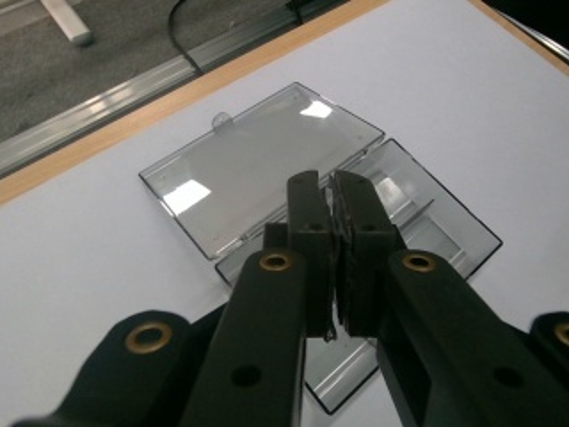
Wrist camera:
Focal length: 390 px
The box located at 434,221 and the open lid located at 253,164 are 172 millimetres apart.
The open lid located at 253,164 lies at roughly 358 millimetres from the camera.
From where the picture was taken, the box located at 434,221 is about 340 millimetres away.
